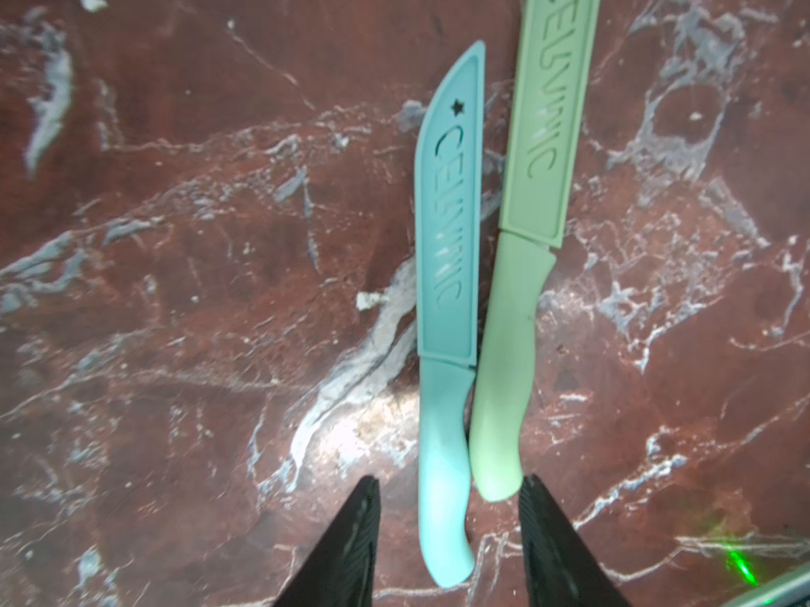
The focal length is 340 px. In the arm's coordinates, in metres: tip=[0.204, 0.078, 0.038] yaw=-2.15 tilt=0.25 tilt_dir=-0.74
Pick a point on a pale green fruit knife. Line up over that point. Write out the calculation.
Pale green fruit knife: at (559, 24)
Going straight down, the gripper lands at: (446, 441)
Error right in the image ≈ 0.029 m
Error up in the image ≈ 0.118 m
Image right, in the arm's axes = (cos(yaw), sin(yaw)) = (cos(-2.15), sin(-2.15)) = (-0.547, -0.837)
Image up, in the arm's axes = (-sin(yaw), cos(yaw)) = (0.837, -0.547)
Move = error right × image right + error up × image up = 0.029 × (-0.547, -0.837) + 0.118 × (0.837, -0.547) = (0.083, -0.089) m
Goal = tip + move = (0.204, 0.078) + (0.083, -0.089) = (0.287, -0.011) m
Distance to move = √(0.083² + (-0.089)²) = 0.122 m
Lined up before moving (within 0.02 m)? 0.122 ≥ 0.02, so no
